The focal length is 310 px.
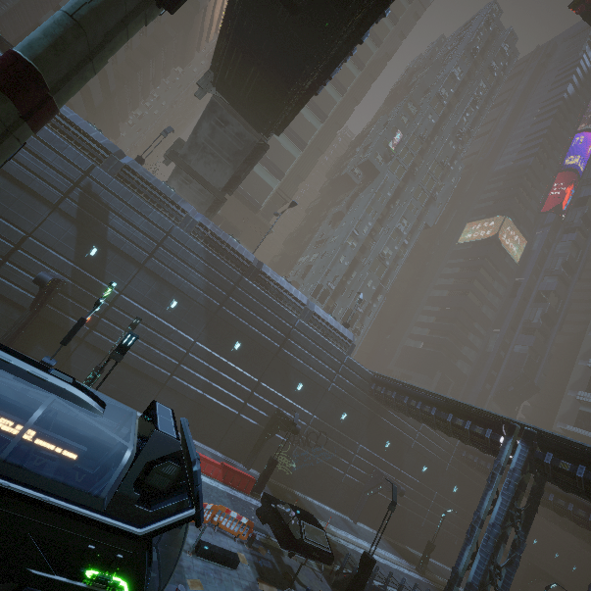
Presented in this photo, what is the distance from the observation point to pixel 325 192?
2669 inches

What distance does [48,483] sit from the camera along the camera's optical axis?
5.10 meters

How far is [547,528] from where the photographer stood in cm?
4221

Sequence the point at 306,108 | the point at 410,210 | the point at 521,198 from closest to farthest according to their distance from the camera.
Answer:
the point at 306,108 < the point at 410,210 < the point at 521,198

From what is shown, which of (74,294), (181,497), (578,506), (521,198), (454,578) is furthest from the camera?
(521,198)

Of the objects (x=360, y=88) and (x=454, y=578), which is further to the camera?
(x=360, y=88)

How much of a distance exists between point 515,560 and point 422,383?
37.3 metres

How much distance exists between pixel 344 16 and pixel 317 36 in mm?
1635

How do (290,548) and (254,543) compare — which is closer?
(290,548)

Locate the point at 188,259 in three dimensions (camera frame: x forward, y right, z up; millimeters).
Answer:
(22573, -7743, 2630)

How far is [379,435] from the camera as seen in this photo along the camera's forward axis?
3042 cm

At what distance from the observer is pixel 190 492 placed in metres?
6.55

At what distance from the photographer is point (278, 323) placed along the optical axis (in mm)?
25627

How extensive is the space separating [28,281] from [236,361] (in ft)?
46.3

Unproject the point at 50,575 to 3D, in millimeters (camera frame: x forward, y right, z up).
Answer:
(5046, -3960, -4527)

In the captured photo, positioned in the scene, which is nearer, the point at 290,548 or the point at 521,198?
the point at 290,548

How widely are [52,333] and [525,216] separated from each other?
262 ft

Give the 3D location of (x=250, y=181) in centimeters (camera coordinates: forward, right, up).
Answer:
(4211, -610, 1535)

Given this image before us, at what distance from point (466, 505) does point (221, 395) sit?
104 ft

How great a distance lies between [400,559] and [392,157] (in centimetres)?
5015

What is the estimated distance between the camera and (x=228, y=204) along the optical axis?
142 feet

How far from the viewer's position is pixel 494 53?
196 feet

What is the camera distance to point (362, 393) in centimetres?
2923
